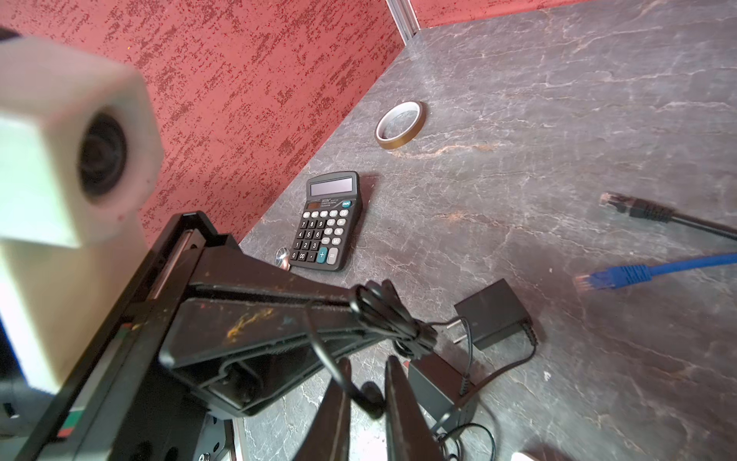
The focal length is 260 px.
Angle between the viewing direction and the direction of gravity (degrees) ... 47
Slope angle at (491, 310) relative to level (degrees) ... 2
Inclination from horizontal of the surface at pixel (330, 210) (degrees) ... 5
